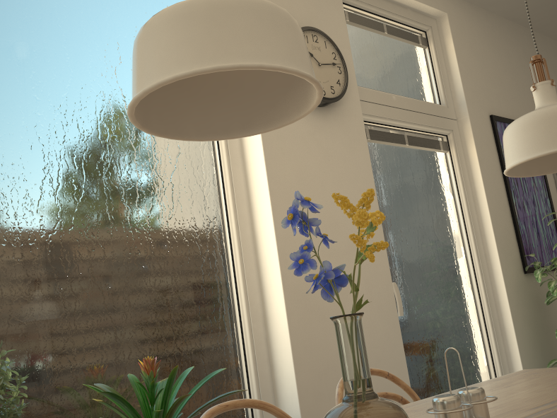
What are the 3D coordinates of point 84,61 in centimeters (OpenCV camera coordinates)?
(-72, -55, 235)

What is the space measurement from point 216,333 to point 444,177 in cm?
181

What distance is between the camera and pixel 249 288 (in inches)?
100.0

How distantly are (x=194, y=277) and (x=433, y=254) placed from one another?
1491 millimetres

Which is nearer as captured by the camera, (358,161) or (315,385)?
(315,385)

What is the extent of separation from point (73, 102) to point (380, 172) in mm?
1609

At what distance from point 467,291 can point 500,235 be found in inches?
16.3

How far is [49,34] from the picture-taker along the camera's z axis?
2.28 meters

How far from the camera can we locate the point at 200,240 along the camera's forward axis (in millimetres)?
2488

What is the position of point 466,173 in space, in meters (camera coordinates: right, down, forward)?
(1.12, -0.21, 3.71)

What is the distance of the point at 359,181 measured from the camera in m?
2.93

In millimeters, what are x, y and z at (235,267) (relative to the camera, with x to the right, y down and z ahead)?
(-174, 238, 2553)

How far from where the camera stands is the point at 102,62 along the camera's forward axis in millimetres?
2395

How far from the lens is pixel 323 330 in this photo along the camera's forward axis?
2553mm

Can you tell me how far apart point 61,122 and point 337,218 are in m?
1.22

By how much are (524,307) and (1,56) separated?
300 centimetres

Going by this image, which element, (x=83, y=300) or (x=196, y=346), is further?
(x=196, y=346)

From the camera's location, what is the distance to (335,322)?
813 mm

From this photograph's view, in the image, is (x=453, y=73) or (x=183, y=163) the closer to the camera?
(x=183, y=163)

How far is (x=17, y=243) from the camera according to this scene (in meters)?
2.03

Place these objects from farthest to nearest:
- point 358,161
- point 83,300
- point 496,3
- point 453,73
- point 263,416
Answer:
point 496,3 > point 453,73 > point 358,161 > point 263,416 > point 83,300

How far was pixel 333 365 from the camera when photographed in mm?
2545

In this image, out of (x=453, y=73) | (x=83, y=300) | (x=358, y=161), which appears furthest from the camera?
(x=453, y=73)
